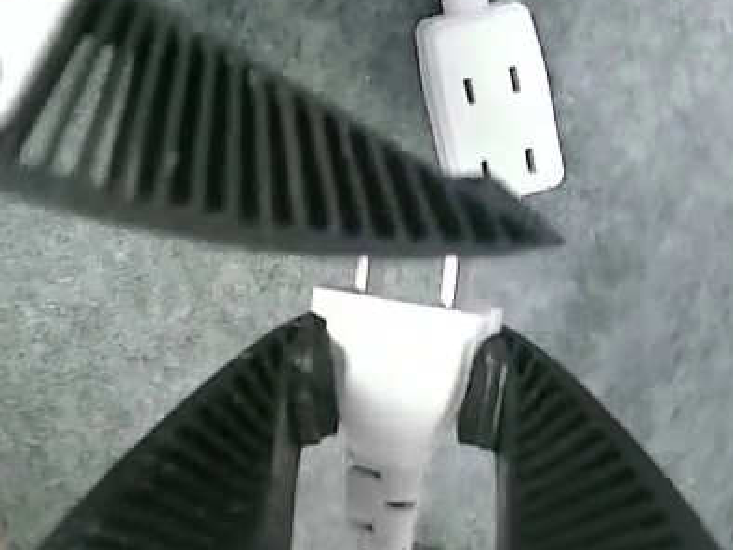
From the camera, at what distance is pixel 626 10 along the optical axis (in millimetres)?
218

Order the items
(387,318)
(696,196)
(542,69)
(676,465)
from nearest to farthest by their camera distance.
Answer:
(387,318)
(542,69)
(696,196)
(676,465)

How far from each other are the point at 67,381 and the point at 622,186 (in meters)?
0.167

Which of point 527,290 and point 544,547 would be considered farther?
point 527,290

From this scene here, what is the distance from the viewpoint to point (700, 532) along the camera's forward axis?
0.086m

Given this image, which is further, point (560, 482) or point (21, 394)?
point (21, 394)

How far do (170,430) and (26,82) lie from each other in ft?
0.149

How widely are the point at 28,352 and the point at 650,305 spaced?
0.179 meters

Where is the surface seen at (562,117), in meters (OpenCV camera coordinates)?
(0.055, -0.044, 0.228)

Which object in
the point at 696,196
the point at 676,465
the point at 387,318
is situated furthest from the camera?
the point at 676,465

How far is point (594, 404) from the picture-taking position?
0.352ft

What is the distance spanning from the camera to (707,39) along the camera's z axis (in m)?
0.222

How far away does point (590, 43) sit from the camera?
22.1 cm

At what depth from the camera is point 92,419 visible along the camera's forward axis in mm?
253

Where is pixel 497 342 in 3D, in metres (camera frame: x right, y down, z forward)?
(0.019, 0.010, 0.121)

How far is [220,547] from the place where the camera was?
0.089 meters

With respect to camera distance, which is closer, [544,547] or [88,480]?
[544,547]

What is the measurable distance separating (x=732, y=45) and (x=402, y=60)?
0.093 meters

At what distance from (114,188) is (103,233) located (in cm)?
16.0

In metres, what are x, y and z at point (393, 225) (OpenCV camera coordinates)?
(0.003, -0.005, 0.093)

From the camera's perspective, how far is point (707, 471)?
0.898ft

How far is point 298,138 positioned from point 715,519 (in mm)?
248

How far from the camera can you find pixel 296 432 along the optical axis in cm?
11.3
